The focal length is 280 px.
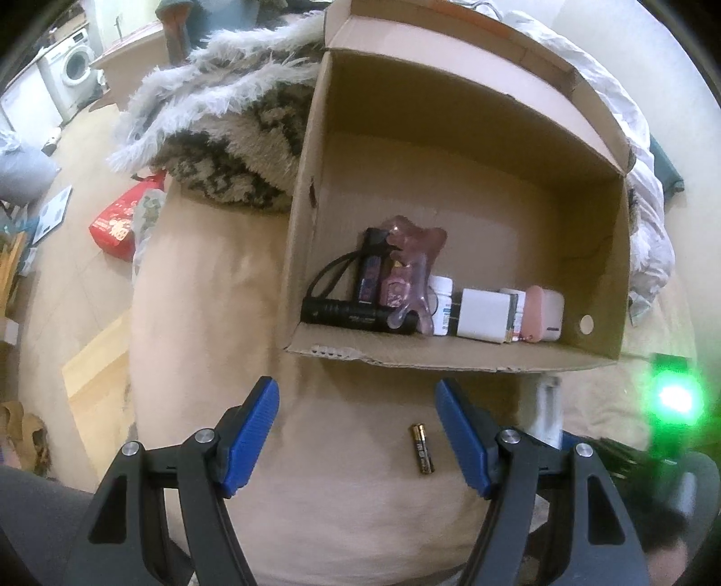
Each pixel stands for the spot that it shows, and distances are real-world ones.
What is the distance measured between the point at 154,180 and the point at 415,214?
2.960ft

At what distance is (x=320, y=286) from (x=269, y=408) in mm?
135

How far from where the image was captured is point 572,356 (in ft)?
0.605

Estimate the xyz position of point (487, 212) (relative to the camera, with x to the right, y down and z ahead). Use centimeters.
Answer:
(12.7, -9.2, 23.9)

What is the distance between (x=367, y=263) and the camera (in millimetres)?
220

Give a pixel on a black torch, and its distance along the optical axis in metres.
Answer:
(356,311), 0.205 metres

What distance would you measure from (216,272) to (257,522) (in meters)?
0.209

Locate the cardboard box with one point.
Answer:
[450, 356]

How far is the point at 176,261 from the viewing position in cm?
21.4

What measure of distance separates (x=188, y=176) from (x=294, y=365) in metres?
0.202

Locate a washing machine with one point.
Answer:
(72, 76)

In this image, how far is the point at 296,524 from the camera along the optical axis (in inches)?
6.34

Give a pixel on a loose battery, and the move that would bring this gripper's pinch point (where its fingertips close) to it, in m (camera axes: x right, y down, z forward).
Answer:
(421, 448), offset (0.050, 0.077, 0.064)

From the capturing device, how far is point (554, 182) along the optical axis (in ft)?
0.732

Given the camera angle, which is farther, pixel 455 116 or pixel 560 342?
pixel 560 342

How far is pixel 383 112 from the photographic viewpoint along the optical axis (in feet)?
0.598

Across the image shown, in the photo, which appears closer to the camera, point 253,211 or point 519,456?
point 519,456

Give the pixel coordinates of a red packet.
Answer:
[115, 225]

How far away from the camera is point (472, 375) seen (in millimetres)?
223

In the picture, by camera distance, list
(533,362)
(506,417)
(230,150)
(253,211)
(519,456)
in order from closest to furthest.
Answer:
(519,456), (533,362), (230,150), (506,417), (253,211)

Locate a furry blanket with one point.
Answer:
[225,130]

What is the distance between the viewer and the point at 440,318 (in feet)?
0.710

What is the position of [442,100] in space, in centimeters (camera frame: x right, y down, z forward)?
(6.1, -14.9, 15.3)
